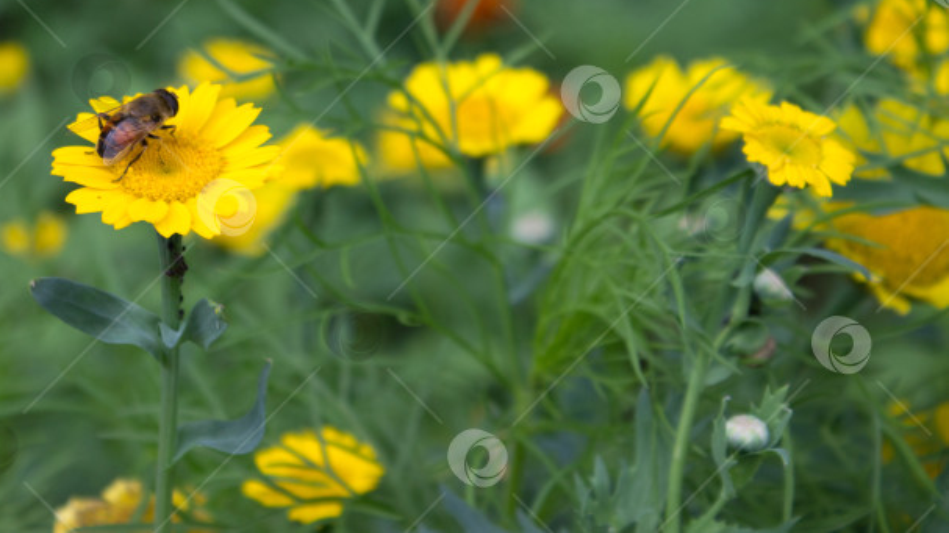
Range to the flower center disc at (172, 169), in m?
0.338 metres

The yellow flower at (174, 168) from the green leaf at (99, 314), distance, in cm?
2.9 centimetres

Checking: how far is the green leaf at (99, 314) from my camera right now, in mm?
340 millimetres

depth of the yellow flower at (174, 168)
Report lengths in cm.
33.8 centimetres

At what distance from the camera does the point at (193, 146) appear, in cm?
34.6 centimetres

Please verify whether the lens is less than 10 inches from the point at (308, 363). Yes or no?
no

